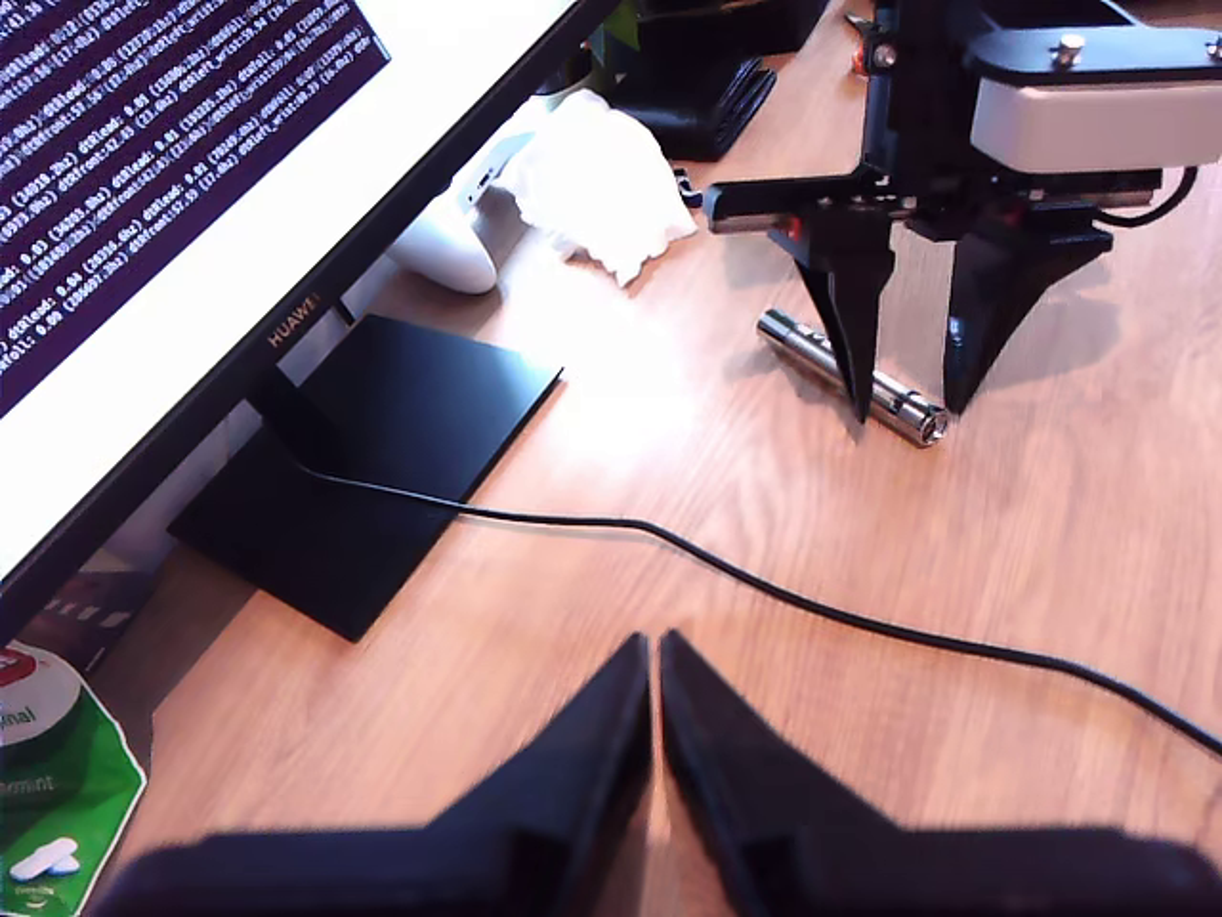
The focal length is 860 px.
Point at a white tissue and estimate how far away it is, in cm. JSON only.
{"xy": [592, 182], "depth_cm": 52.1}
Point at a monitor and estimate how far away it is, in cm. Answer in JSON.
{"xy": [214, 161], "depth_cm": 35.0}
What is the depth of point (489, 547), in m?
0.423
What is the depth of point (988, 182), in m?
0.298
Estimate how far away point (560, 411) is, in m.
0.467
